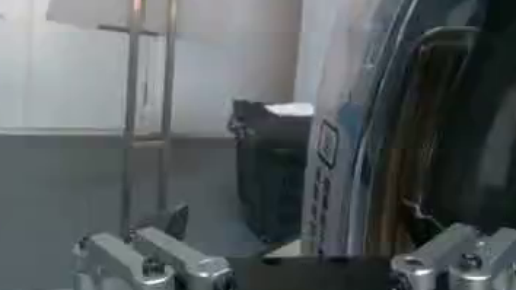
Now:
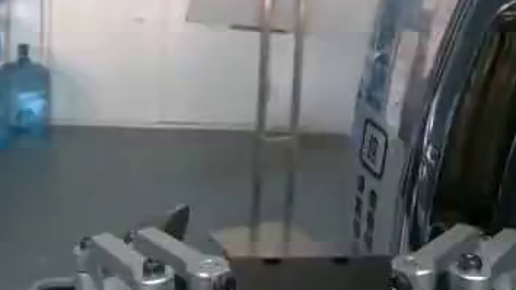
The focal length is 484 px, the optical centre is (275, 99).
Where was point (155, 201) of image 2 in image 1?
[12, 214]
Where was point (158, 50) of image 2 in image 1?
[19, 49]
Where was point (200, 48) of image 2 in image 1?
[68, 49]
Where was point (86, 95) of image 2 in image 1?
out of view
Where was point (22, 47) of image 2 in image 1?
out of view
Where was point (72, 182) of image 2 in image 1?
out of view
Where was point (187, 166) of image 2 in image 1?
[51, 175]
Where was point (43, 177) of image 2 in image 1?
out of view
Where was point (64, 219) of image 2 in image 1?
out of view
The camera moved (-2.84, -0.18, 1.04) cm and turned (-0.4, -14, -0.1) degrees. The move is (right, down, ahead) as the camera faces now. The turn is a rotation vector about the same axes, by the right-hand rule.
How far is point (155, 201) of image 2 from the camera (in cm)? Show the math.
In image 1: (12, 214)
Lens distortion: small
Corrected for the turn = (12, 214) rotated by (0.4, 14, 0.1) degrees = (150, 200)
Parallax in x = 150 - 155 = -5 px, too small to triangulate
Estimated depth ~ 189.8 cm
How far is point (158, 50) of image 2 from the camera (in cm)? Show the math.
In image 1: (19, 49)
Lens distortion: small
Corrected for the turn = (19, 49) rotated by (0.4, 14, 0.1) degrees = (155, 50)
Parallax in x = 155 - 158 = -3 px, too small to triangulate
Estimated depth ~ 315.2 cm
